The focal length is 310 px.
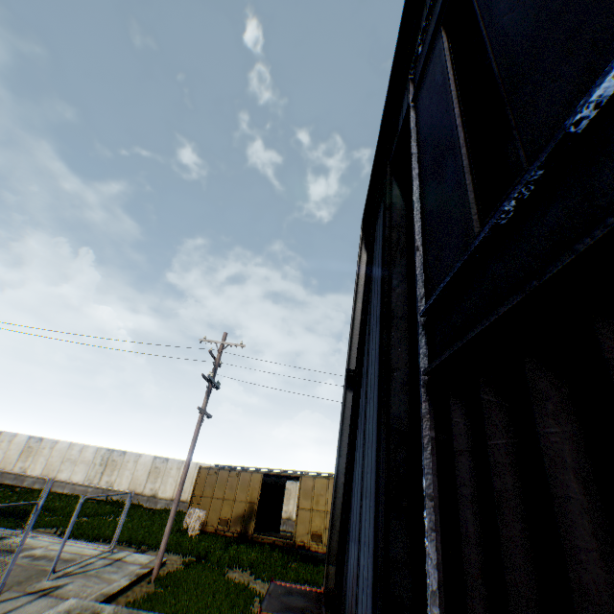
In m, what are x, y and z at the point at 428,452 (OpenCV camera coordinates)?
(1.12, 1.34, 2.84)

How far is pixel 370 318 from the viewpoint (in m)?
8.05

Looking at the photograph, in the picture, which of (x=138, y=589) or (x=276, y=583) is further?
(x=138, y=589)

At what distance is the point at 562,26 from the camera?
6.11 feet

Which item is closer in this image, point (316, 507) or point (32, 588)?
point (32, 588)

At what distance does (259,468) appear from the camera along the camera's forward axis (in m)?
21.1

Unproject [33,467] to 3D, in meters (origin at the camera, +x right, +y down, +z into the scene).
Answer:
(-22.63, 13.27, 25.36)

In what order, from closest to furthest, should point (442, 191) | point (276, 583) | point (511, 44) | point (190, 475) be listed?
1. point (511, 44)
2. point (442, 191)
3. point (276, 583)
4. point (190, 475)

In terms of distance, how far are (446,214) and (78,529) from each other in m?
21.2

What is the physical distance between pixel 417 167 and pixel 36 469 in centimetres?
3519

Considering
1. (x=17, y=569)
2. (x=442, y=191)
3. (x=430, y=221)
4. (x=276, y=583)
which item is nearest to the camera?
(x=442, y=191)

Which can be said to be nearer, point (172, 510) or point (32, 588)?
point (32, 588)

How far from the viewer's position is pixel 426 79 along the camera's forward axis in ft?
16.5

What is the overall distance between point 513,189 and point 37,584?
14.5 metres

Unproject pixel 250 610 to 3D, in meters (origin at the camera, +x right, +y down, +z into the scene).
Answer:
(-1.75, 9.48, 9.59)

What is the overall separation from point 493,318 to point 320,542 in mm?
18312

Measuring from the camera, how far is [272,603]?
5676 millimetres

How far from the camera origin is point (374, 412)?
20.1 feet

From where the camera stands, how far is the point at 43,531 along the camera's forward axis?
1462 centimetres

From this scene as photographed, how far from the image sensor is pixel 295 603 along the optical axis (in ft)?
19.1

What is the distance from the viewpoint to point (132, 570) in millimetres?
11078

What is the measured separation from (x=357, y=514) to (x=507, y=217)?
655cm

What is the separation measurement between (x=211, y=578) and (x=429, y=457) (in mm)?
12994
